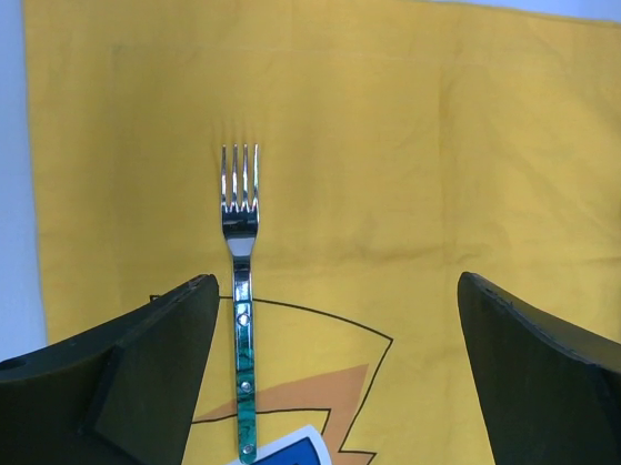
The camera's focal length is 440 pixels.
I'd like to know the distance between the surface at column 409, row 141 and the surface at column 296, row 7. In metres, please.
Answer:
0.117
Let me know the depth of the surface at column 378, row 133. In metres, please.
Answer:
0.299
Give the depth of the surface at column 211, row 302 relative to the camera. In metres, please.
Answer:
0.146
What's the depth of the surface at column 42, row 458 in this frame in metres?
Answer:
0.068
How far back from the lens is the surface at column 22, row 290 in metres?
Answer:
0.260
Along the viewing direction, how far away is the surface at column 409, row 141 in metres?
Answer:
0.305
